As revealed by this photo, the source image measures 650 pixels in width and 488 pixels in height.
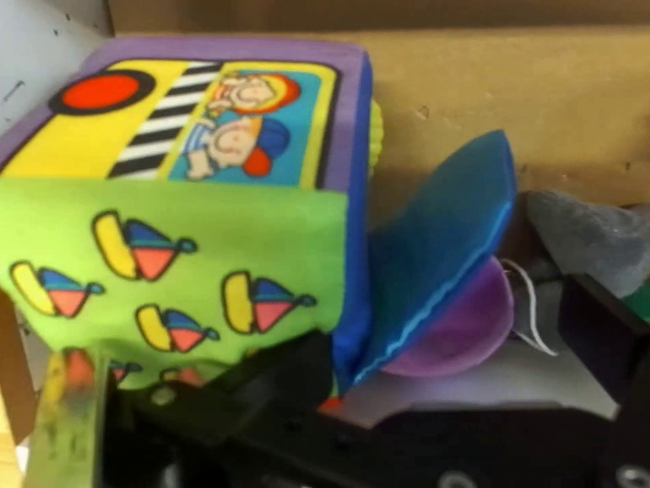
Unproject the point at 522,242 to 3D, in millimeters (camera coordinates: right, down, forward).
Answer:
(81, -1, 200)

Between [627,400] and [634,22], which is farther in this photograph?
[634,22]

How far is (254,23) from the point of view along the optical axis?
0.197 meters

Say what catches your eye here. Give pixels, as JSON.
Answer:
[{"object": "purple ball", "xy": [472, 333]}]

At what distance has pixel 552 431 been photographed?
89mm

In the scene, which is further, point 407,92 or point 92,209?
point 407,92

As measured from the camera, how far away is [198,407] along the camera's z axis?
9.9 cm

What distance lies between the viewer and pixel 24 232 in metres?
0.108

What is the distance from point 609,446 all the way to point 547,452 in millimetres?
12

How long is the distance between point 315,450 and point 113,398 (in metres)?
0.044

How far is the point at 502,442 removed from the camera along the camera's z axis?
0.286 ft

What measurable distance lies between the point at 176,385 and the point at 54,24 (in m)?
0.137

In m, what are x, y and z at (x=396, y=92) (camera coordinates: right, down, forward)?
(0.028, -0.060, 0.195)

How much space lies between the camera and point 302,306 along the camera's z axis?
11.6 centimetres

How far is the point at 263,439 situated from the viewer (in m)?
0.091

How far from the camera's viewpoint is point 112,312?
11.6 centimetres

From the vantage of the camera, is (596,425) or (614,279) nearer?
(596,425)
